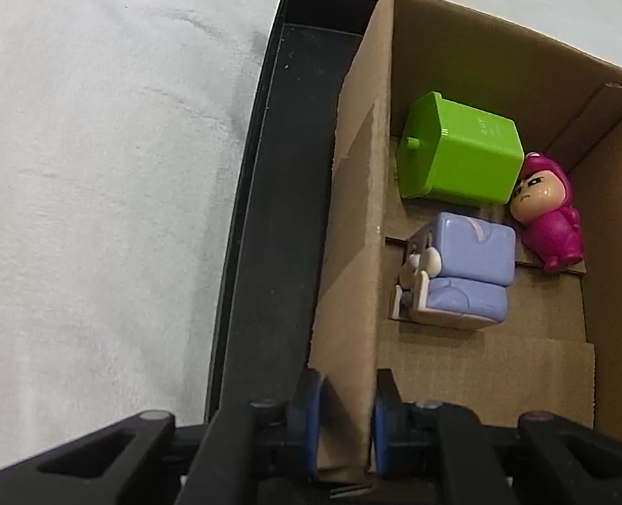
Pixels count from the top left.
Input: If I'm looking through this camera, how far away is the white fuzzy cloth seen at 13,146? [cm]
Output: 25.7
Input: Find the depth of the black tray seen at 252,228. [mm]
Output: 254
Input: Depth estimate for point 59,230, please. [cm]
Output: 23.9
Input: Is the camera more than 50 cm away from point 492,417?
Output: No.
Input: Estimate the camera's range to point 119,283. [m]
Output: 0.232
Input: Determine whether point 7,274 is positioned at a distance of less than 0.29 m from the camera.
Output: Yes.
